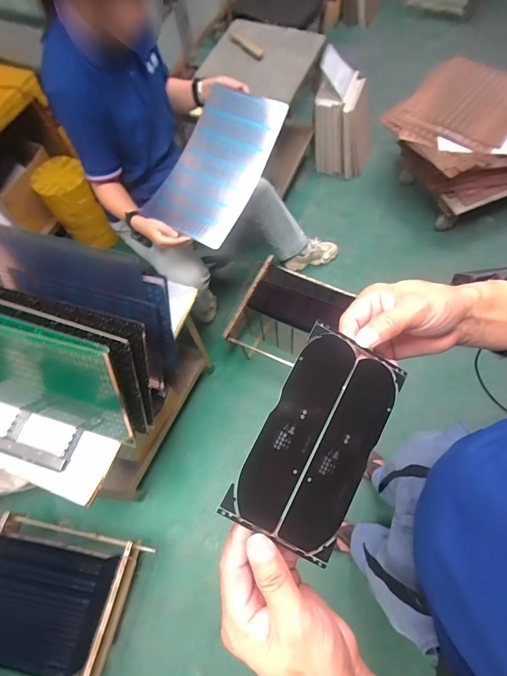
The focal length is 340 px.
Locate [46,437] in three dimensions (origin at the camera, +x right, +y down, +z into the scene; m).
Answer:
(-0.537, 0.265, 0.884)

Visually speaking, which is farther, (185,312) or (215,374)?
(215,374)

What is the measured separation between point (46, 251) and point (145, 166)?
0.504 metres

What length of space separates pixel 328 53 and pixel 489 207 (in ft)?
3.374

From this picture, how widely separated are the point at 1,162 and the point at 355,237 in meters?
1.654

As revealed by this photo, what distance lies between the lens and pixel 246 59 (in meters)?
1.609

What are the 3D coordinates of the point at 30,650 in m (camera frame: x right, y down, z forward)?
(-0.591, 0.832, 0.826)

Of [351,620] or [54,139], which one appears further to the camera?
[54,139]

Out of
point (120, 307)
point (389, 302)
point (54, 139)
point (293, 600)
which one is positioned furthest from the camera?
point (54, 139)

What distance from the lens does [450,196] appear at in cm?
165.8

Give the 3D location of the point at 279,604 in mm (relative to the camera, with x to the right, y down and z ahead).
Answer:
(16, 170, 195)

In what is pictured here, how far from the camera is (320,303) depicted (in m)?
1.337

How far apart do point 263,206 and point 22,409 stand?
1.092m

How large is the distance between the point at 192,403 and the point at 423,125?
1.629 m

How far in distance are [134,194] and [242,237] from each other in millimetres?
596

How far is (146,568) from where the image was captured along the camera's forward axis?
46.33 inches

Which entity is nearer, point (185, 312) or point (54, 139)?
point (185, 312)

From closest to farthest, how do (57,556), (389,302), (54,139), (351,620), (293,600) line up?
(293,600) < (389,302) < (57,556) < (351,620) < (54,139)

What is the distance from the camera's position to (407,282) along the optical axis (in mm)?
305

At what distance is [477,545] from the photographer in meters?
0.241

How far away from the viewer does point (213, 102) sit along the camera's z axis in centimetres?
112.9

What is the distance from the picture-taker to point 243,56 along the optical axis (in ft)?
5.254

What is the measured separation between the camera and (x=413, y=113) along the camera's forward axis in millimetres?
1691
